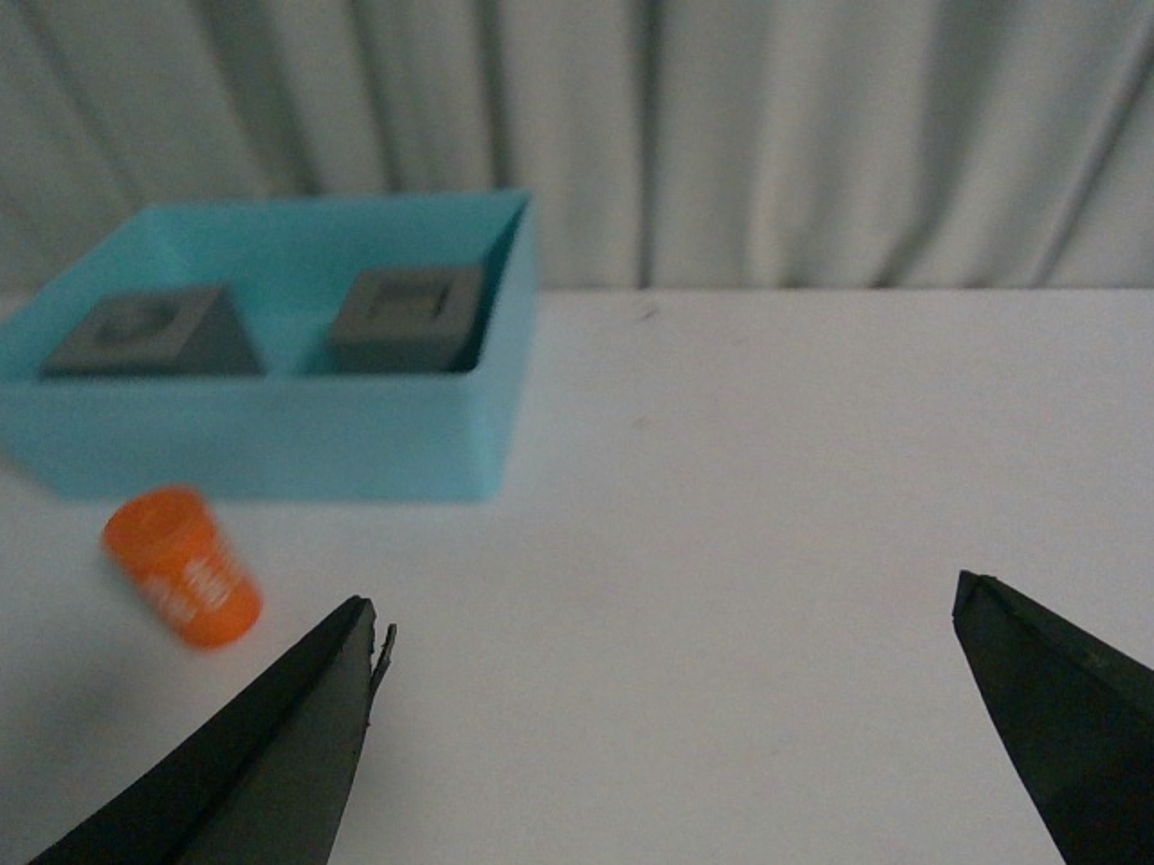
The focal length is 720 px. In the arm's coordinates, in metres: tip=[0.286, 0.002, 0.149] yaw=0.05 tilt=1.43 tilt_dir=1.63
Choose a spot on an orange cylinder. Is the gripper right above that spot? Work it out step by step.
Orange cylinder: at (166, 541)
Spot straight below the gripper: below the image
Error right in the image ≈ -0.212 m
Error up in the image ≈ 0.167 m
Image right, in the arm's axes = (cos(yaw), sin(yaw)) = (cos(0.05), sin(0.05)) = (0.999, 0.050)
Image up, in the arm's axes = (-sin(yaw), cos(yaw)) = (-0.050, 0.999)
Move = error right × image right + error up × image up = -0.212 × (0.999, 0.050) + 0.167 × (-0.050, 0.999) = (-0.220, 0.156) m
Goal = tip + move = (0.286, 0.002) + (-0.220, 0.156) = (0.066, 0.158) m
Distance to move = √((-0.220)² + 0.156²) = 0.270 m
Lined up (within 0.02 m)? 0.270 ≥ 0.02, so no
